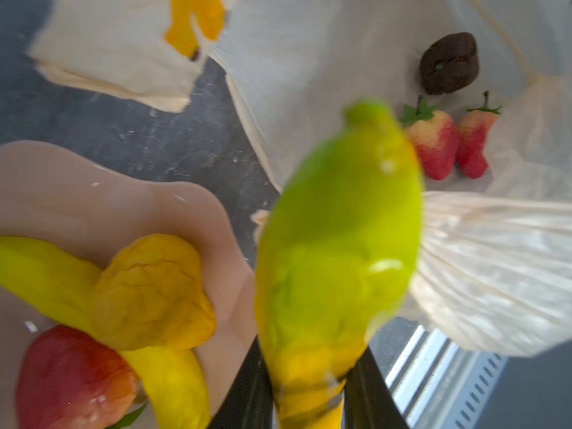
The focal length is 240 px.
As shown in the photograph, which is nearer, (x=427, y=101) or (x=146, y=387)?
(x=146, y=387)

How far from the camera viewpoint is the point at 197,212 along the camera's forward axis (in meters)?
0.171

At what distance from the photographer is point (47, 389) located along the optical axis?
16.6 centimetres

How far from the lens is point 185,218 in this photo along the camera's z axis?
0.585 feet

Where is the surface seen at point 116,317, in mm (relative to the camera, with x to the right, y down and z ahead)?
(-91, 52, 142)

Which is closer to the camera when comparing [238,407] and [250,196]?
[238,407]

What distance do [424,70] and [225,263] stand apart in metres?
0.288

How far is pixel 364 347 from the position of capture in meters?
0.072

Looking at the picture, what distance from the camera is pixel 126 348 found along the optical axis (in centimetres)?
14.7

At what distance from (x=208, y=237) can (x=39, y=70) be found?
0.623 ft

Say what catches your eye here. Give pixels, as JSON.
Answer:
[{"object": "yellow-green banana", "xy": [340, 238]}]

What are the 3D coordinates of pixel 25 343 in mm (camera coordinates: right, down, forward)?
(-182, 85, 191)

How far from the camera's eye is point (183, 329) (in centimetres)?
16.5

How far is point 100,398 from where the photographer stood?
0.543 ft

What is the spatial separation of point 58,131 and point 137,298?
16.1 cm

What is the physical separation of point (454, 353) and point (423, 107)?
0.870 feet

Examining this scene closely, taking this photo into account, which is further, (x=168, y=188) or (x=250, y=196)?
(x=250, y=196)

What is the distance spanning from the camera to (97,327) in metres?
0.147
